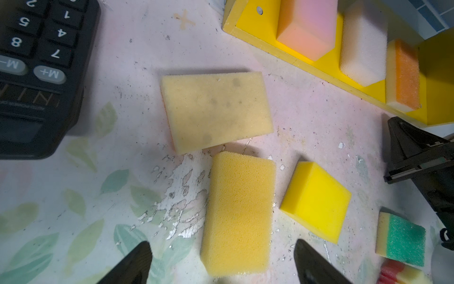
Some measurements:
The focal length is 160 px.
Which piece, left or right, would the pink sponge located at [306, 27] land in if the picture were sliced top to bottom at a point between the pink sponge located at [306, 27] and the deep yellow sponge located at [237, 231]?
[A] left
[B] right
B
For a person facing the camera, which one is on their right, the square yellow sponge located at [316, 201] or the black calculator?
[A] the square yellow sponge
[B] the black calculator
B
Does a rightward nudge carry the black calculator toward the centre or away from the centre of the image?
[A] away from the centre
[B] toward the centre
B
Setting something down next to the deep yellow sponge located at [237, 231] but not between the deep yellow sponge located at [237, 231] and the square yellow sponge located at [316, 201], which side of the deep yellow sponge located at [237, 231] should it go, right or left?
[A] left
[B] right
A
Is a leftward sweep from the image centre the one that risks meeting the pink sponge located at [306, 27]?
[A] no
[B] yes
A
